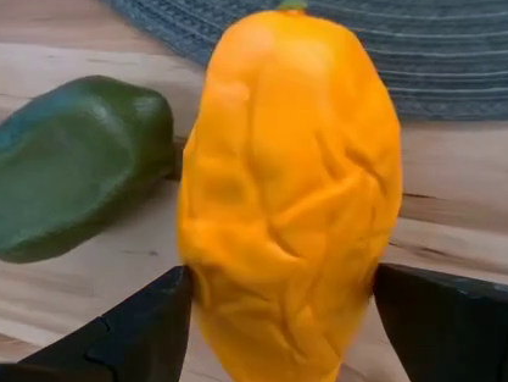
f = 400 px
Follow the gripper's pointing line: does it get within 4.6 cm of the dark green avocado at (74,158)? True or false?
False.
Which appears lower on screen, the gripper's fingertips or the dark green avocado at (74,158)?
The gripper's fingertips.
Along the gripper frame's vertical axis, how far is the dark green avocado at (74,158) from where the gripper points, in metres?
up: 0.031
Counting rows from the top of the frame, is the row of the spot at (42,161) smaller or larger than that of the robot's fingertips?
Smaller.
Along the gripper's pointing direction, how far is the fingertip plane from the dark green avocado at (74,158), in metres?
0.016
